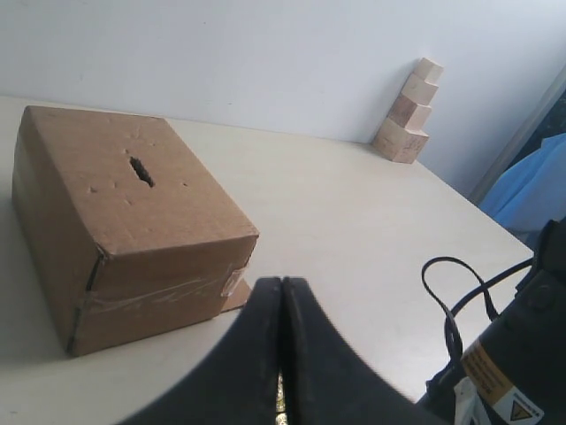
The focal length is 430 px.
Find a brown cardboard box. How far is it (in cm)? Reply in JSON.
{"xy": [140, 243], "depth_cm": 29.2}
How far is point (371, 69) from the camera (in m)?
0.906
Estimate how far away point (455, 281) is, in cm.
65.8
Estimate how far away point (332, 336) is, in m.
0.085
